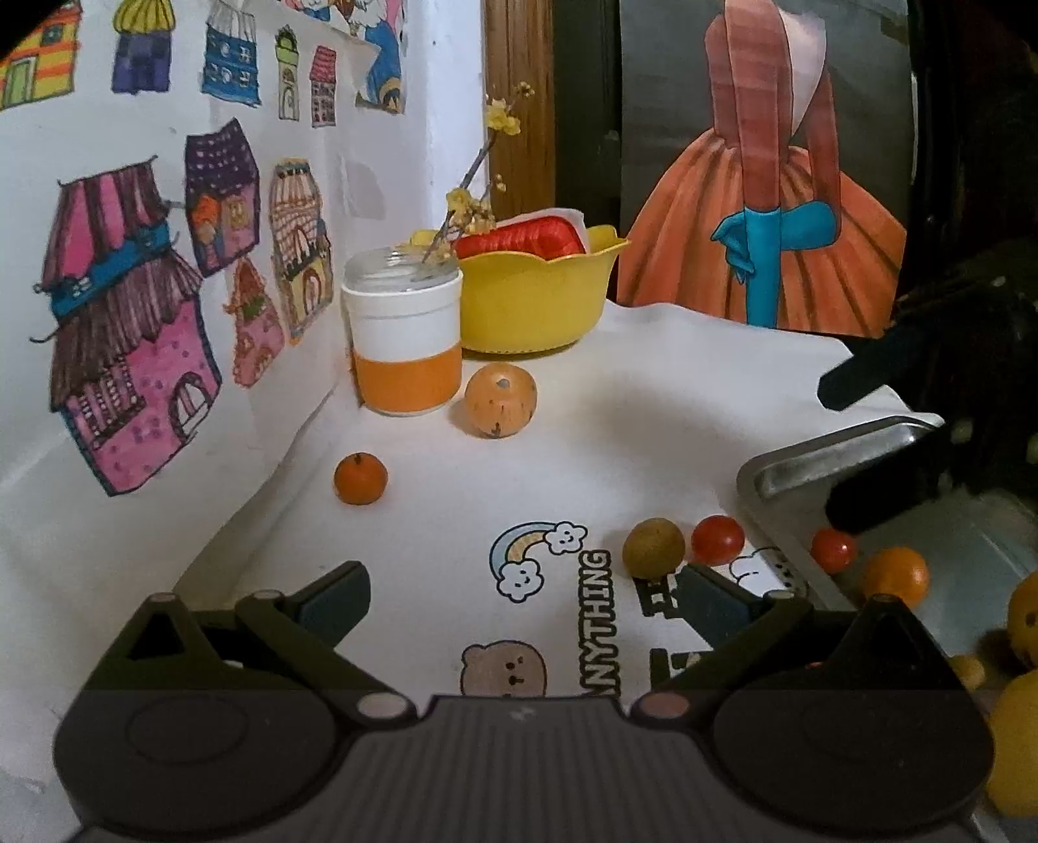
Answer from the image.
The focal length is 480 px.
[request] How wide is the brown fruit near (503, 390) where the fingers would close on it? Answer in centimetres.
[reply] Approx. 4.4 cm
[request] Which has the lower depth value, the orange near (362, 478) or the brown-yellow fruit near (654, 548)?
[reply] The brown-yellow fruit
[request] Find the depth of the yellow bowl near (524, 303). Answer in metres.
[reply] Approx. 0.356 m
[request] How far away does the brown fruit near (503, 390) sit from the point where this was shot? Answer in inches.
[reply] Approx. 11.4 in
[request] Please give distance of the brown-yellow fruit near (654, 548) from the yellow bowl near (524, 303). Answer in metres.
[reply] Approx. 0.229 m
